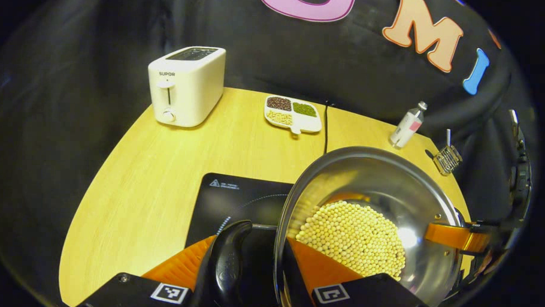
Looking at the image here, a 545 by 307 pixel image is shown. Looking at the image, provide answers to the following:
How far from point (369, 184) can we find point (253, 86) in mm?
552

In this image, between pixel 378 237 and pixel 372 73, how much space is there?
0.564 meters

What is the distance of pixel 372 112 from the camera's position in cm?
63.4

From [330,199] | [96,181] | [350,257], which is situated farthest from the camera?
[96,181]

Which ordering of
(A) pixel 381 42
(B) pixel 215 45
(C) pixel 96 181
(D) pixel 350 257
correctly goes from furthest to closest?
(B) pixel 215 45
(A) pixel 381 42
(C) pixel 96 181
(D) pixel 350 257

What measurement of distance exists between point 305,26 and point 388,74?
0.317m

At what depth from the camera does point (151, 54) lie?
416 millimetres

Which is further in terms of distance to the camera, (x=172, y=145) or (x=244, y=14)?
(x=244, y=14)

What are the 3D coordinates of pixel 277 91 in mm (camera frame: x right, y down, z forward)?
(21, -244, 635)

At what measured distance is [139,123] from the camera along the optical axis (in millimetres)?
369

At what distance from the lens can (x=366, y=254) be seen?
165 mm

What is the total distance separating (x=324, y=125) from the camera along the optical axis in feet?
1.698

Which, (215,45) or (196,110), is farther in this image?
(215,45)

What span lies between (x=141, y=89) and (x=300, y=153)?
0.486 metres

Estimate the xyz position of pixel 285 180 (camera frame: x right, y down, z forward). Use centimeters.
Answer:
(2.4, 5.7, 34.8)

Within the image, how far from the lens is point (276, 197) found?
266 mm

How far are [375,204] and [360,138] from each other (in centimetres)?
33.6

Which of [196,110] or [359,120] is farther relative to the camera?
[359,120]

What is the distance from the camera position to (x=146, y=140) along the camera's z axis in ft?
1.114

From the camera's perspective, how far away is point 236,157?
0.365 meters

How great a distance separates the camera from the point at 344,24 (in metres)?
0.403

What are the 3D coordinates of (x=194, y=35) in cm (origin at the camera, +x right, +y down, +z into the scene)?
(-23.4, -43.1, 46.3)

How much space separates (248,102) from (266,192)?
1.126 ft
